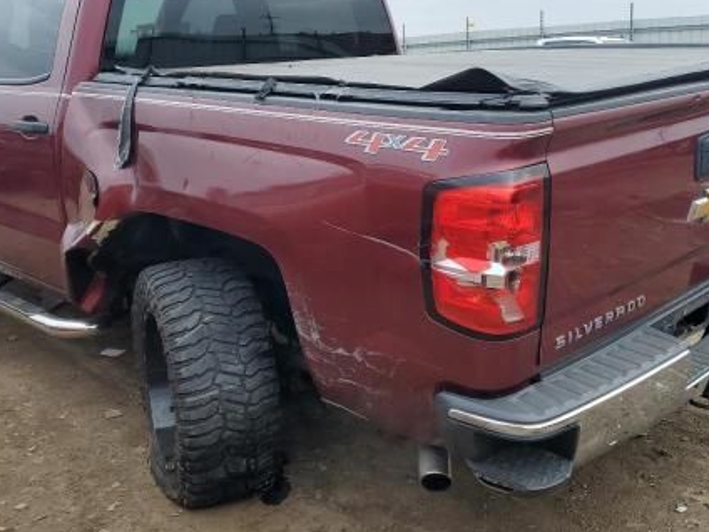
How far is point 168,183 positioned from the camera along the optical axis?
280cm

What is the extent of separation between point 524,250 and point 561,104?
1.19ft

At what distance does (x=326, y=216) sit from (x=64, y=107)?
1526 mm

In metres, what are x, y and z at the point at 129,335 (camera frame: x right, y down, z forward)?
(-1.24, 0.38, 4.73)

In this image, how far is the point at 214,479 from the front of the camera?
111 inches

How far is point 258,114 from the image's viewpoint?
98.5 inches

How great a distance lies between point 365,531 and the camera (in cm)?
287

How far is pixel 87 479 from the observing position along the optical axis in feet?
10.6

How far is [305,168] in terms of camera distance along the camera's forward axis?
2.34 metres

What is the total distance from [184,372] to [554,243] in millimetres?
1255

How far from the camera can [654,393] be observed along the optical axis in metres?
2.34

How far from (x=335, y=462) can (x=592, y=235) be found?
59.7 inches

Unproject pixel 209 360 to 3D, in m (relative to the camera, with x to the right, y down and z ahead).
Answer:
(-0.46, 0.30, 2.73)

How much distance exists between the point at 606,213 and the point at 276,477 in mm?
1467

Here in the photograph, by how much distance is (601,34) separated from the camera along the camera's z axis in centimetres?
1701

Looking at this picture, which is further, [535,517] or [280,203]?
[535,517]

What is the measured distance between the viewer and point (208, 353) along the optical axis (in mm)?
2738

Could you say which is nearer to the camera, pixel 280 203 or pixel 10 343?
pixel 280 203

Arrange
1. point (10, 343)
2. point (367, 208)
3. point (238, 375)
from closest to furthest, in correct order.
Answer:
point (367, 208) → point (238, 375) → point (10, 343)

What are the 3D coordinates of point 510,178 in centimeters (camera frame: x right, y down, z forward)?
(36, -20, 198)

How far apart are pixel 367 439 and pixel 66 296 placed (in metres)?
1.38

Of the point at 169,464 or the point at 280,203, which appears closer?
the point at 280,203

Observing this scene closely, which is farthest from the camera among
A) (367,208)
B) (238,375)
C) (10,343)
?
(10,343)
